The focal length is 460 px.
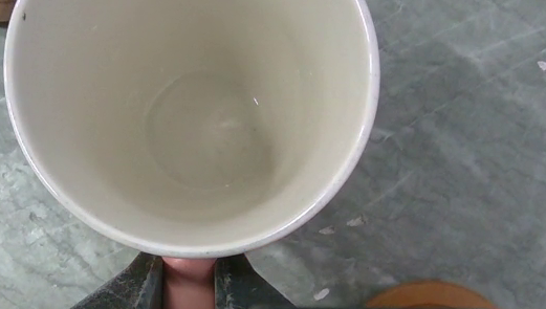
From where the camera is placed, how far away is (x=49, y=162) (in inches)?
3.75

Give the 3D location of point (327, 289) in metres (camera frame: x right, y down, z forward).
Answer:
(0.026, 0.067, 0.226)

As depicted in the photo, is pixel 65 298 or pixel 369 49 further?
pixel 65 298

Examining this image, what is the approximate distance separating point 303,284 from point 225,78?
108 millimetres

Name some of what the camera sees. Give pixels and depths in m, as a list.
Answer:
- pink cup (192, 96): 0.196 m
- orange coaster (433, 294): 0.222 m

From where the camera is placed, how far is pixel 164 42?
15.2 cm

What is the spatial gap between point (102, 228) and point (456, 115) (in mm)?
192

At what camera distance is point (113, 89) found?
0.465ft

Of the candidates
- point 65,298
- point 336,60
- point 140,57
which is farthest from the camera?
point 65,298

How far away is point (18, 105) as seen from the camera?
0.093 metres

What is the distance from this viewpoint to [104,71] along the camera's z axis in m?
0.131

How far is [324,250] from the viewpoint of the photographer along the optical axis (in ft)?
0.747

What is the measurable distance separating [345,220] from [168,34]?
0.129 meters

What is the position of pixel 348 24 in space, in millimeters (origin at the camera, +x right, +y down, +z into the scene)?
(16, -29, 107)

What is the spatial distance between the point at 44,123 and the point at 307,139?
73 mm

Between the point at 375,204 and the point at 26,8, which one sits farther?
the point at 375,204

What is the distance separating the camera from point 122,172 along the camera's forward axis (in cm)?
13.9

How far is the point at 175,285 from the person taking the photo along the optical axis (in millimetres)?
110
